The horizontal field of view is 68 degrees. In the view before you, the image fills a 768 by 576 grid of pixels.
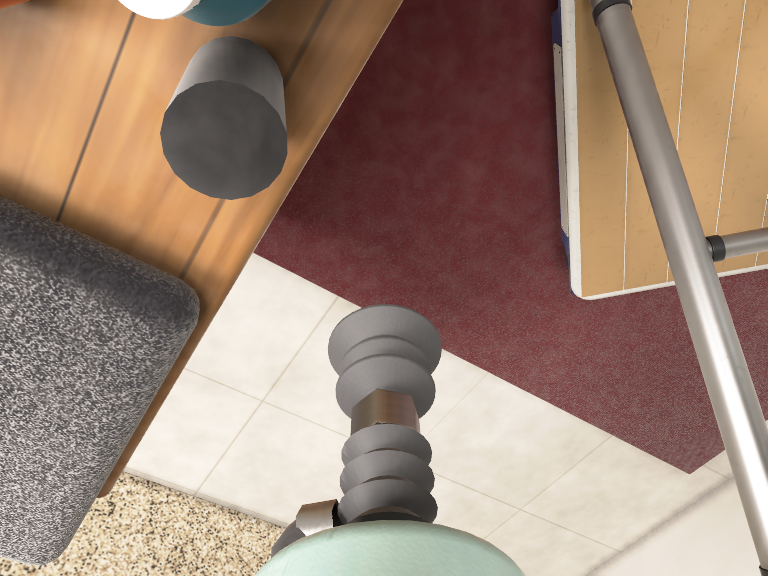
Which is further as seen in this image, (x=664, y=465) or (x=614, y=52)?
(x=664, y=465)

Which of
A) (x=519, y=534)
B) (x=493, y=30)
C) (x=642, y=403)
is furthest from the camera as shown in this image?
(x=519, y=534)

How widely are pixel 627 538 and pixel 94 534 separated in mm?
1818

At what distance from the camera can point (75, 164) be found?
1.491ft

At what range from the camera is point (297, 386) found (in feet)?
5.403

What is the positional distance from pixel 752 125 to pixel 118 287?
3.800 feet

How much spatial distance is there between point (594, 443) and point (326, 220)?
114.3 cm

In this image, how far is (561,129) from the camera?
112.5 cm

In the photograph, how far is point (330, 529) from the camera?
6.9cm

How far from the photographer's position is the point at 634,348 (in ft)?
5.163

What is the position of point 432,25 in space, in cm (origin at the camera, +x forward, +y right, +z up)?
(110.7, 9.5, 51.4)

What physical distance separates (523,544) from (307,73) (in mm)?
2105

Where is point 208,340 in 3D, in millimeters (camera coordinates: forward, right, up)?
(1547, -480, -144)

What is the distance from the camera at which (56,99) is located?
16.77 inches

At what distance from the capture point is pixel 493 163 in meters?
1.267

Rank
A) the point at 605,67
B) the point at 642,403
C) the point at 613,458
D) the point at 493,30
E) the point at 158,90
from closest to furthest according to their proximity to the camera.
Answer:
the point at 158,90 < the point at 605,67 < the point at 493,30 < the point at 642,403 < the point at 613,458

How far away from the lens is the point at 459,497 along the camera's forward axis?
1946mm

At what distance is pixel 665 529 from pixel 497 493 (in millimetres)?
652

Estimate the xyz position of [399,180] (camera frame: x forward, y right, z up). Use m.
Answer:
(1.285, 0.035, 0.244)

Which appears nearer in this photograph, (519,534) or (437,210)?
(437,210)

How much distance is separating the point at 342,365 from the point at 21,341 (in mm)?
469

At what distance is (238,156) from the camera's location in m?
0.321
